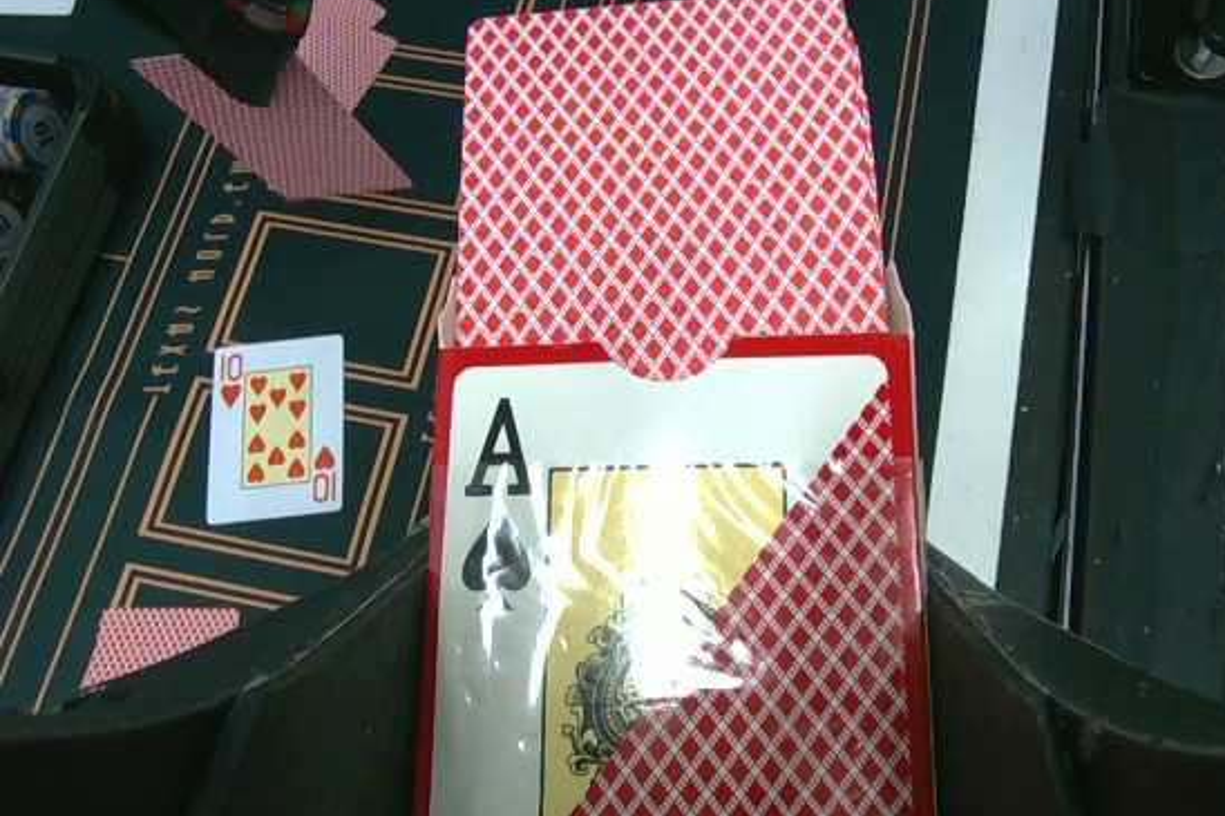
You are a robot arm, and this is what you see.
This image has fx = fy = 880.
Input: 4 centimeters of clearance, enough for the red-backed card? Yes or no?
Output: No.
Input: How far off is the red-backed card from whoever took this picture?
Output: 12.9 centimeters.
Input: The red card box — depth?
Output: 10.4 centimeters.
